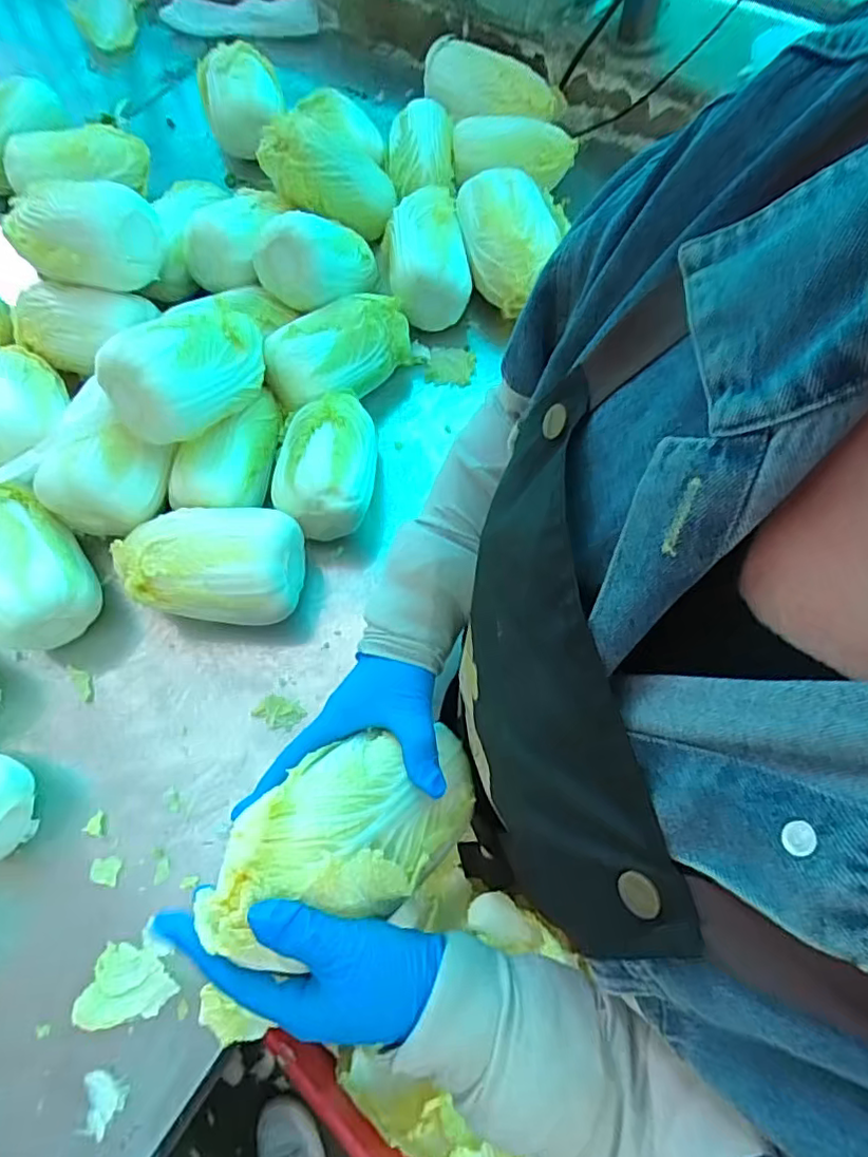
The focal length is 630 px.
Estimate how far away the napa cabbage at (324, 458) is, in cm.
65.1
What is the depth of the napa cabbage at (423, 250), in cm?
74.6
